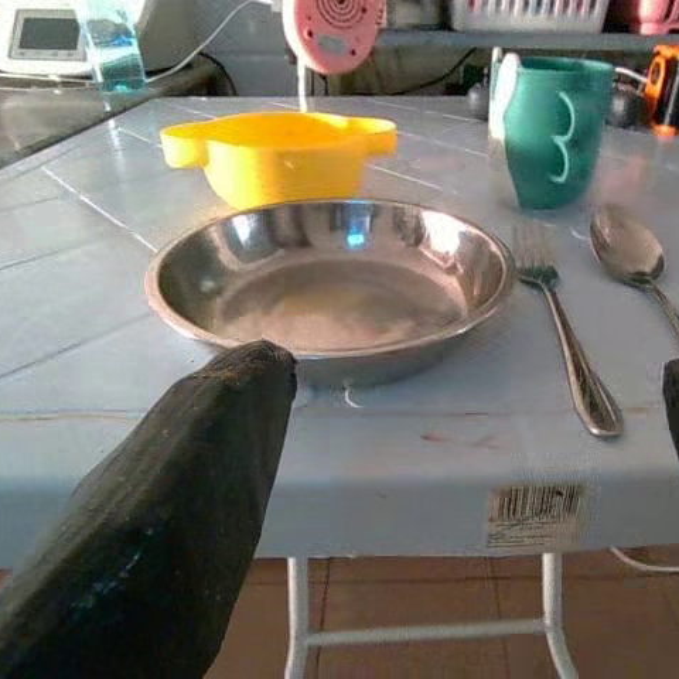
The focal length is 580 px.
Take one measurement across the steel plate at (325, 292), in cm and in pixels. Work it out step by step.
Real size ≈ 14.5 cm
Opposite edges: (147, 292), (507, 292)
Apparent size = 507 - 147 = 360 px
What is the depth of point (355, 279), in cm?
29.9
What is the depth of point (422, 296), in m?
0.283
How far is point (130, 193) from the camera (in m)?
0.428
